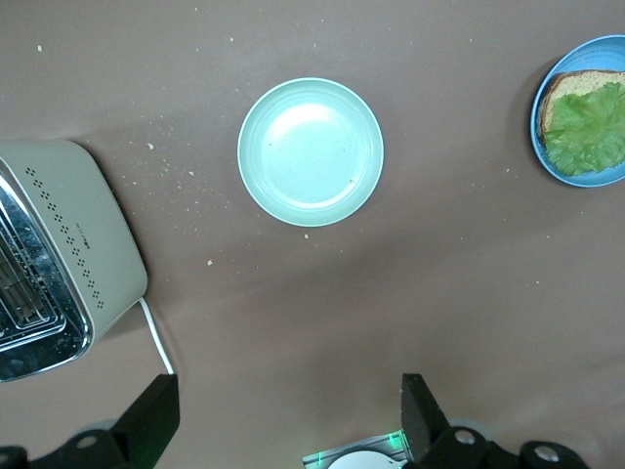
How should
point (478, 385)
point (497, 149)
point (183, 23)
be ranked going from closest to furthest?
point (183, 23)
point (497, 149)
point (478, 385)

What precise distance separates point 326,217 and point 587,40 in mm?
427

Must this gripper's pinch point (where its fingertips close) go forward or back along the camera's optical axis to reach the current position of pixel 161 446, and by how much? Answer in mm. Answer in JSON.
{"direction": "back", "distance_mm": 29}

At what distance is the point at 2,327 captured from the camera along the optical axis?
1.282 ft

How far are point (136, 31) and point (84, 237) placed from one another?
274mm

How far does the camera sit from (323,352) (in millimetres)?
615

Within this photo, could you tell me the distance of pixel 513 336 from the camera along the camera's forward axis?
24.45 inches

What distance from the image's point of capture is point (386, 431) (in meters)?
0.661

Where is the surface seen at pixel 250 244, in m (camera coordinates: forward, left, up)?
(0.564, 0.097, -0.009)

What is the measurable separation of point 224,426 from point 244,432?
0.121 feet

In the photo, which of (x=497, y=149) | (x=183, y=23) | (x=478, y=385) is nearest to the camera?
(x=183, y=23)

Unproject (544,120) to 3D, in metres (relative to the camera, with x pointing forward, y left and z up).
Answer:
(0.515, -0.314, 0.162)

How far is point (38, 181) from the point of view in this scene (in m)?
0.389

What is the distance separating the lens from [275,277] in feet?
1.897

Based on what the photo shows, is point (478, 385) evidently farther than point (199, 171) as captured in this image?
Yes

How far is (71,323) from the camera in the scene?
395 millimetres

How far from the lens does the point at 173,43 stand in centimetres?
48.9

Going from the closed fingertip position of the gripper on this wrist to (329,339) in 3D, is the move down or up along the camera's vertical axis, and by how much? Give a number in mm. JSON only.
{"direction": "down", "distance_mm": 100}

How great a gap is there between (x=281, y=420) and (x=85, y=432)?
0.599 meters

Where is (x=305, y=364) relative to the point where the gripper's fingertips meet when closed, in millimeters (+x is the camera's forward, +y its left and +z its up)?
(455, 7, -145)

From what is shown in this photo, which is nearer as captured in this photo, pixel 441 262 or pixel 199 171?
pixel 199 171

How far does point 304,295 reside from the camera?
587mm

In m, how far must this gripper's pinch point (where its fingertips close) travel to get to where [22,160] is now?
0.388

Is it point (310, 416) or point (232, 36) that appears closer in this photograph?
point (232, 36)

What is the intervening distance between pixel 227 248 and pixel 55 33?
1.157 ft

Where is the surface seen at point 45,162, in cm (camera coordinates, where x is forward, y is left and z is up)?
(41.2, 29.7, 8.3)

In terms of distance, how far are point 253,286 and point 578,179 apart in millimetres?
502
